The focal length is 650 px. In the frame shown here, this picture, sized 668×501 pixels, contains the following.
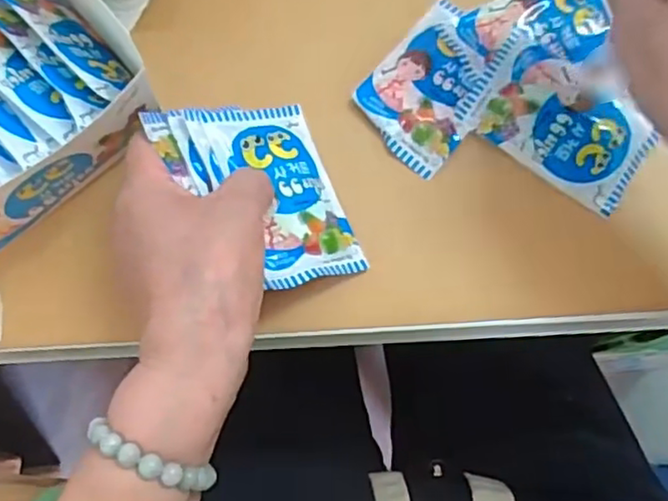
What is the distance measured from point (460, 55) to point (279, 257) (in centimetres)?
16.6

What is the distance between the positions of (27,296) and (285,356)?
261mm

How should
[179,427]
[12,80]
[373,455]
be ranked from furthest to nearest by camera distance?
[373,455], [12,80], [179,427]

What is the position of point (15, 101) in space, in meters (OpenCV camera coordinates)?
(-0.161, -0.075, 0.318)

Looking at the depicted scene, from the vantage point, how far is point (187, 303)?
262mm

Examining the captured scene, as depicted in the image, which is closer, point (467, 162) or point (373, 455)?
point (467, 162)

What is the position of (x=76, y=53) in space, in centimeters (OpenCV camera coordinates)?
(-13.1, -10.0, 32.4)

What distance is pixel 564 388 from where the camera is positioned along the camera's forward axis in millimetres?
520

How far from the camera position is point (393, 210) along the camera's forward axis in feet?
1.21

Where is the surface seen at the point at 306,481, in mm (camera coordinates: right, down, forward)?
(-23, 188, 527)

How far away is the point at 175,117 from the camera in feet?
1.08

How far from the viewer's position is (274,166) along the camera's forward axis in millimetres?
346

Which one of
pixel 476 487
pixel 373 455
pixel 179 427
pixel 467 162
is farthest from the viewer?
pixel 373 455

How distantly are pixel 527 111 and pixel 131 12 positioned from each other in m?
0.24

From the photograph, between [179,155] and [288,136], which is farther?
[288,136]

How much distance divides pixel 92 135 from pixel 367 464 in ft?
1.26

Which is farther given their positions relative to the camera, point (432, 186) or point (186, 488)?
point (432, 186)

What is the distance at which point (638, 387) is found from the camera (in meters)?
0.96

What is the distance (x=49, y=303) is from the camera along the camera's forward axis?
34.8 centimetres

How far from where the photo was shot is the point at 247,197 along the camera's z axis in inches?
11.67

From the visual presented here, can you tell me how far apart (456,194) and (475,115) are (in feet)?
0.16

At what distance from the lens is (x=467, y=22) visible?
15.40 inches

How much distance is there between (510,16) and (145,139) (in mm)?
228
